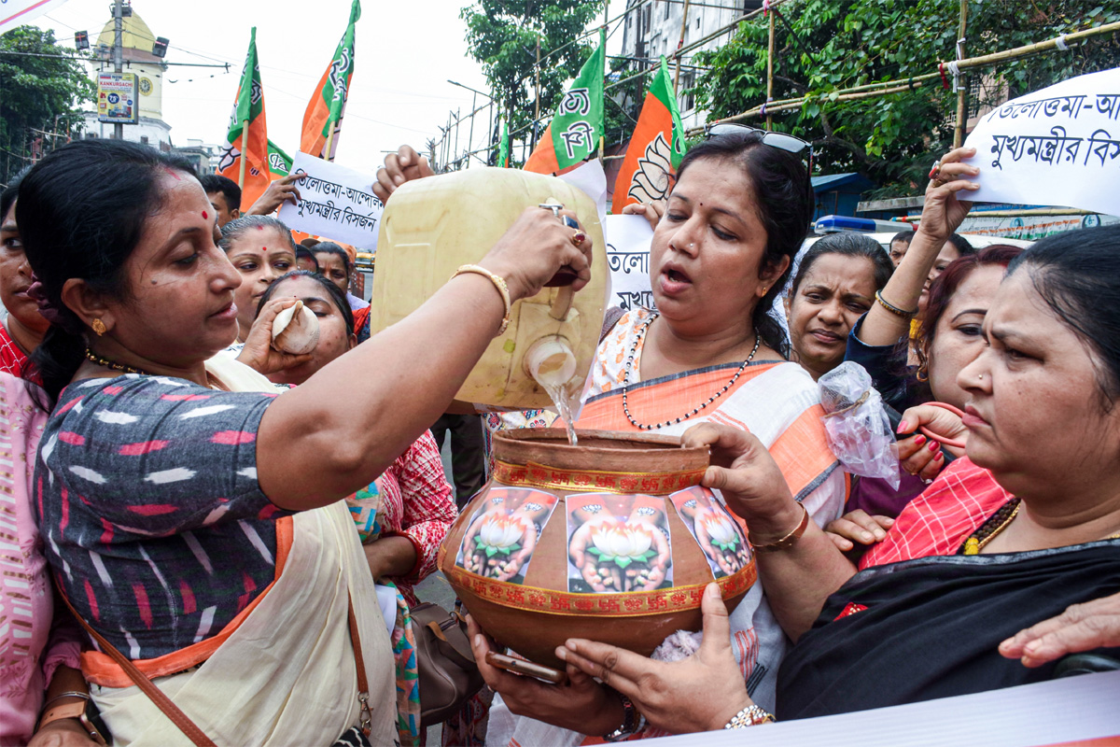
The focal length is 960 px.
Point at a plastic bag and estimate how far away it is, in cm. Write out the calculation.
Pixel: (858, 423)
Endpoints: (835, 368), (896, 489)
Apparent span = sqrt((896 - 835)^2 + (489 - 368)^2) = 136 px
True span ≈ 14.8 cm
Distance = focal length * true span / apparent span = 960 * 14.8 / 136 = 104.5 cm
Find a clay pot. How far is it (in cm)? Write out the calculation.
Pixel: (594, 542)
Endpoints: (439, 551), (744, 533)
Apparent span = sqrt((744 - 439)^2 + (551 - 533)^2) = 306 px
True span ≈ 26.8 cm
Distance = focal length * true span / apparent span = 960 * 26.8 / 306 = 84.1 cm
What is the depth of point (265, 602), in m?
0.908
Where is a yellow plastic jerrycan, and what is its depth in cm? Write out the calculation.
Pixel: (466, 237)
Endpoints: (405, 184), (582, 383)
Apparent span = sqrt((582 - 405)^2 + (383 - 184)^2) = 266 px
True span ≈ 26.4 cm
Distance = focal length * true span / apparent span = 960 * 26.4 / 266 = 95.3 cm
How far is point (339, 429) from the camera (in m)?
0.731
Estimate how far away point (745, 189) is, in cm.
112.8
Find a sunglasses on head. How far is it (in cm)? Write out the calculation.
Pixel: (766, 140)
Endpoints: (705, 128), (812, 155)
Apparent span = sqrt((812 - 705)^2 + (155 - 128)^2) = 110 px
True span ≈ 13.4 cm
Distance = focal length * true span / apparent span = 960 * 13.4 / 110 = 116.9 cm
